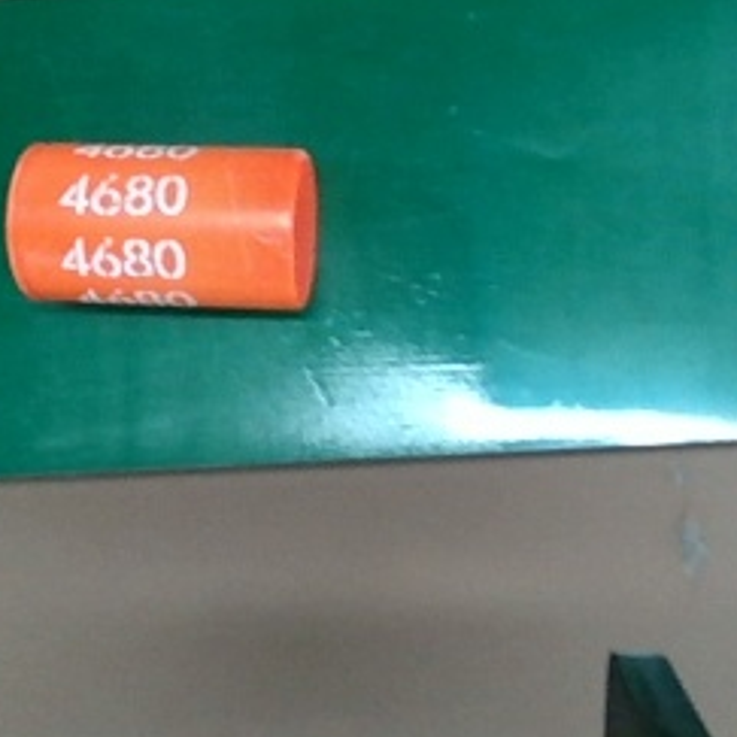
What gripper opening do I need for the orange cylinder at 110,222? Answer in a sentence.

Measured across, the orange cylinder at 110,222 comes to 4.5 centimetres.

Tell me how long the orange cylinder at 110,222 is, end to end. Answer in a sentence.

The physical length of the orange cylinder at 110,222 comes to roughly 8.8 centimetres.

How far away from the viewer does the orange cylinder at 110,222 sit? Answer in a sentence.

From where the picture was taken, the orange cylinder at 110,222 is about 32.7 centimetres away.

